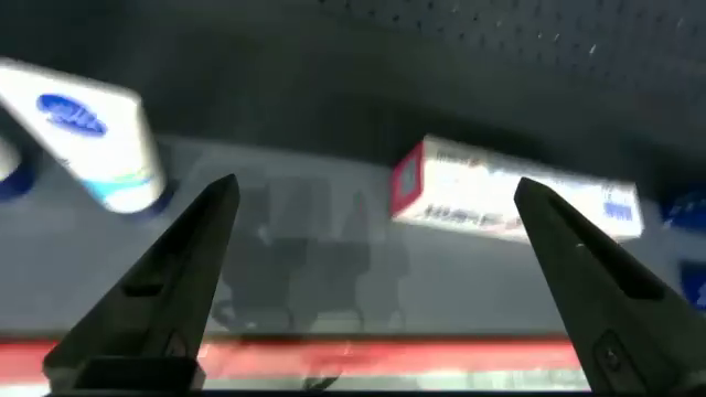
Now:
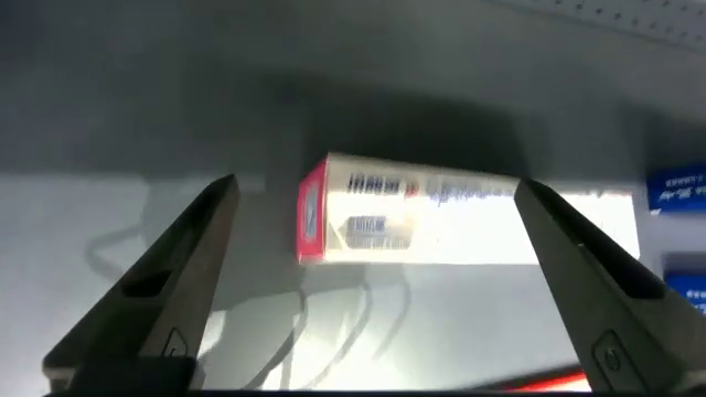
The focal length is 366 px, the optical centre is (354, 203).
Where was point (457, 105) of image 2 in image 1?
[500, 130]
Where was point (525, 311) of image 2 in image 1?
hidden
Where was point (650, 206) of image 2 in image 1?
[662, 216]
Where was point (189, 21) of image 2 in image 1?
[326, 66]
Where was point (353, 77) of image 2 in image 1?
[427, 106]
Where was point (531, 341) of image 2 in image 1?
hidden
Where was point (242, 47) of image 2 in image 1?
[357, 83]
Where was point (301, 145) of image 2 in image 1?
[393, 146]
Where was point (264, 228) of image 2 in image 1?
[369, 196]
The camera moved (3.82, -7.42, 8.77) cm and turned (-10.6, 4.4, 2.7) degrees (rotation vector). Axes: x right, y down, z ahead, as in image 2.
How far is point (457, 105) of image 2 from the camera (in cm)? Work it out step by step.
In image 1: (500, 130)
Lens distortion: small
Corrected for the turn = (500, 130) rotated by (10.6, -4.4, -2.7) degrees = (470, 53)
Parallax in y = 53 − 105 = -52 px
Pixels from centre = 53 − 203 = -150 px
Depth = (focal length × move down − pixels from centre × move ahead) / parallax = (366 × (-7.42) − (-150) × 8.77) / (-52) = (-2715.72 − (-1315.5)) / (-52) = -1400.22 / (-52) = 26.9 cm
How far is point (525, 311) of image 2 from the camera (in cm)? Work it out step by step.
In image 1: hidden, so can't triangulate
Estimated depth ≈ 25.1 cm
